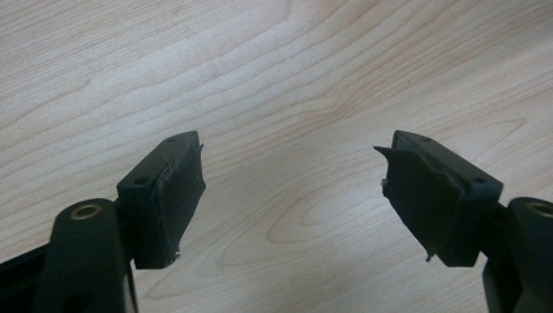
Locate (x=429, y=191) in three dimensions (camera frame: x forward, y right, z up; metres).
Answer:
(0.084, 0.046, -0.010)

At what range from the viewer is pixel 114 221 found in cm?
6.8

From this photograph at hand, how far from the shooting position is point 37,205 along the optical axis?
0.16 metres

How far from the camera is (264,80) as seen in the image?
17.1 centimetres

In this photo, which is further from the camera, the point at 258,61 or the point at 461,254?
the point at 258,61

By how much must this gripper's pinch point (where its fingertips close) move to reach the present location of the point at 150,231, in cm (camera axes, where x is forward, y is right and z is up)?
(-3.3, -3.8, -2.4)

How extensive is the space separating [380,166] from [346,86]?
0.05m

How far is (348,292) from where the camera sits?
163 mm

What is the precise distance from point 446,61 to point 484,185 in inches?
5.47

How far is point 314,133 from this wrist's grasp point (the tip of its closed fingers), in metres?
0.07

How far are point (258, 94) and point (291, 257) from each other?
0.10 m

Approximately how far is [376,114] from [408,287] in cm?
10.4

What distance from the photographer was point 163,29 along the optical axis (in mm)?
171

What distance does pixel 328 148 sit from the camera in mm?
169

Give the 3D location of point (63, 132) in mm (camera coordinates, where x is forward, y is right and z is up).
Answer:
(164, -125, 14)

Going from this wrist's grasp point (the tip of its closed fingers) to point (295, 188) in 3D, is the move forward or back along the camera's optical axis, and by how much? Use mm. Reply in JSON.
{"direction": "forward", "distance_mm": 59}

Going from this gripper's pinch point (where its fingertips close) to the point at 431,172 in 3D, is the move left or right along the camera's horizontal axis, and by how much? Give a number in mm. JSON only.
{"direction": "right", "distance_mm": 41}

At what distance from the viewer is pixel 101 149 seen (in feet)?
0.54

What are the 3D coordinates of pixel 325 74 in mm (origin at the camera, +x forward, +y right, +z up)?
(173, 30, 50)

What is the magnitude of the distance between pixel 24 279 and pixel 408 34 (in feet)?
0.69

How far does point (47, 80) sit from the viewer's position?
0.17 metres

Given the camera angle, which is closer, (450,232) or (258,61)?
(450,232)

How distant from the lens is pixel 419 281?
0.543ft
